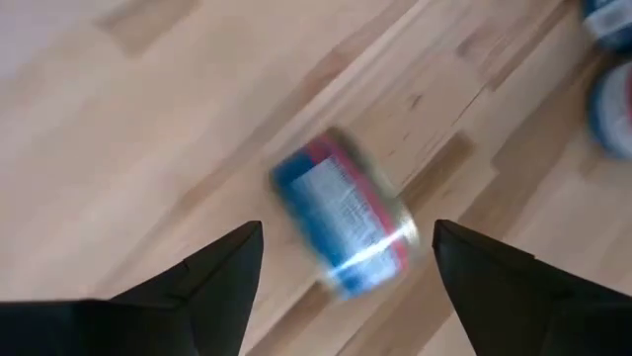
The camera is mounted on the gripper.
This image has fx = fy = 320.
Horizontal and vertical move so the jaws point at the blue-and-red labelled tin near (x=610, y=94)? Answer in cm.
19.7 right, 3.2 up
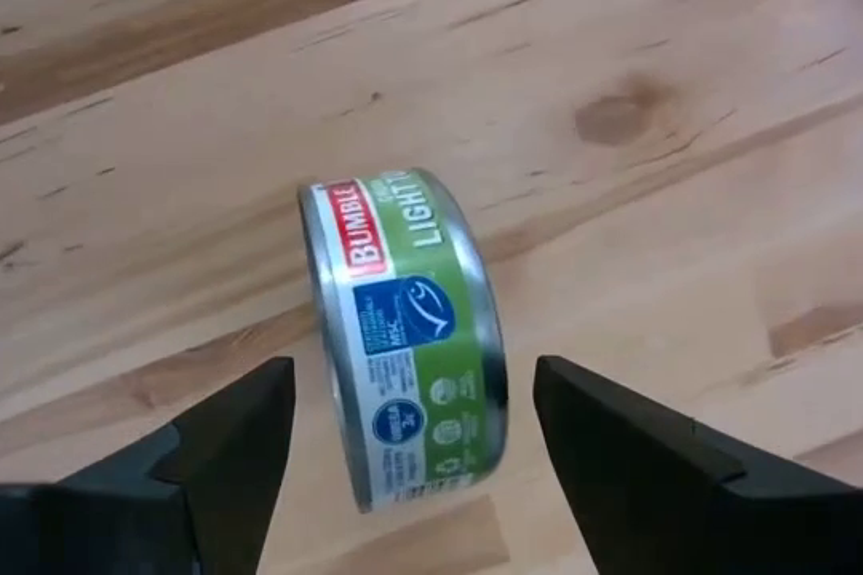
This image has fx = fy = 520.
Horizontal and vertical move so the jaws point at the green-labelled tuna tin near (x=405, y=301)? Answer in cm.
0.4 left, 1.9 up
